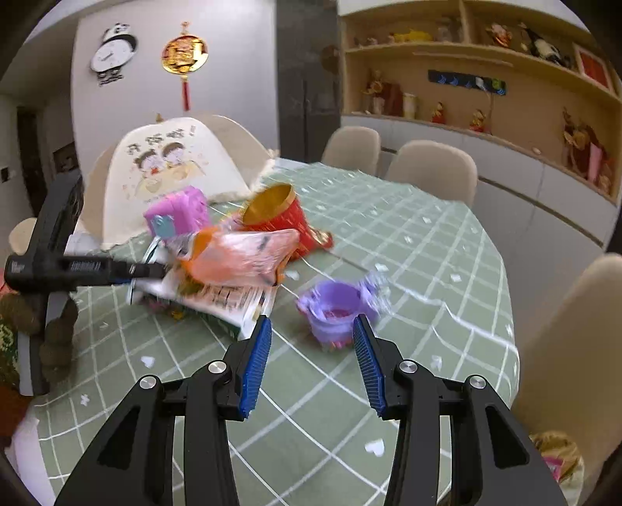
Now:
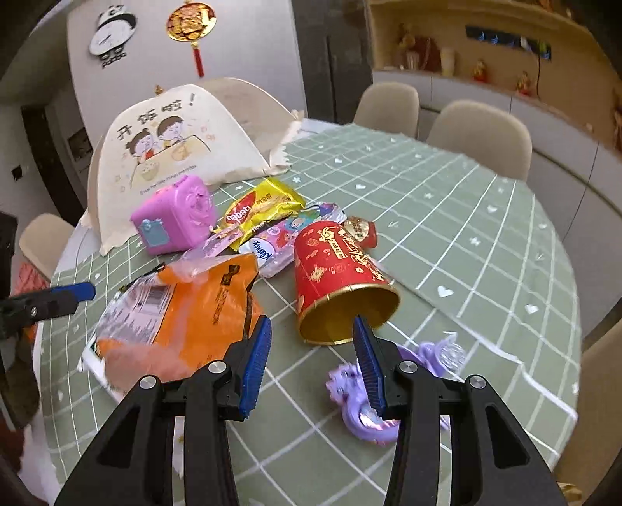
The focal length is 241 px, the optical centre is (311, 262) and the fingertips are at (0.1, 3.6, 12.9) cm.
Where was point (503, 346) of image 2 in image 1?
[430, 297]
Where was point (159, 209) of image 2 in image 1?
[171, 208]
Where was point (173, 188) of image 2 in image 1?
[183, 194]
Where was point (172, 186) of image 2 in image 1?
[182, 193]
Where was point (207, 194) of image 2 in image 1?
[205, 203]
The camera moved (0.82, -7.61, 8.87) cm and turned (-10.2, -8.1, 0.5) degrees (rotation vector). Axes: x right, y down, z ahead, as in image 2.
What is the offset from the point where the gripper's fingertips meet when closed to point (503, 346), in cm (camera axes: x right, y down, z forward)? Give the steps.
Same point in image 1: (430, 297)
Lens distortion: too large to triangulate
Estimated depth ≈ 14.9 cm
Right of the camera ≈ 16.6 cm
Down from the camera ≈ 7.3 cm
From the fingertips = (right, down, depth) - fingertips = (16.6, 7.3, 14.9) - (0.1, 3.6, 12.9) = (16.5, 3.7, 2.0) cm
Is that point where the fingertips would close? no
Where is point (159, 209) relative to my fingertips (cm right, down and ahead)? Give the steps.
Same point in image 1: (171, 208)
Lens distortion: large, but it has little effect on this depth
With the camera's turn undone = (171, 208) rotated by (10.2, 8.1, -0.5) degrees = (207, 167)
Disparity in x = 207 - 159 = 48 px
Pixels from centre = 207 - 311 = -104 px
Depth = (focal length × move right - pixels from centre × move ahead) / disparity = (241 × 0.82 - (-104) × 8.87) / 48 = (197.62 - (-922.48)) / 48 = 1120.1 / 48 = 23.3 cm
Right of the camera ≈ -17.5 cm
Down from the camera ≈ -6.1 cm
From the fingertips = (right, down, depth) - fingertips = (-17.5, -6.1, 23.3) - (0.1, 3.6, 12.9) = (-17.6, -9.7, 10.4) cm
Is that point where the fingertips would close? no
